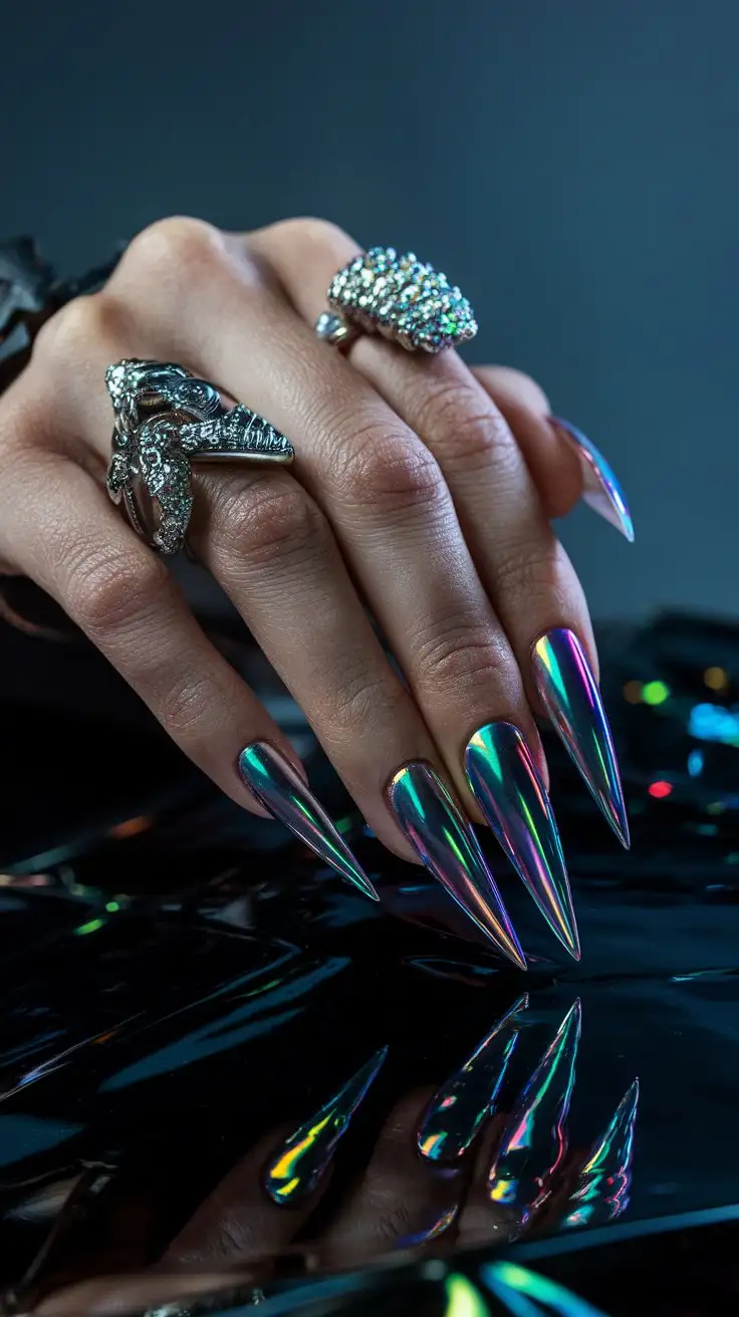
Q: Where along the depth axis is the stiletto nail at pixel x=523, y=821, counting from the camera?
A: approximately 24.7 cm
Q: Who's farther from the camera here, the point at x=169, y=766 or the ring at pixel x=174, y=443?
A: the point at x=169, y=766
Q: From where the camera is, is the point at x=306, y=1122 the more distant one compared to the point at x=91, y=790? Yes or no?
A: no
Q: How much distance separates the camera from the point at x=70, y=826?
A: approximately 30.6 cm
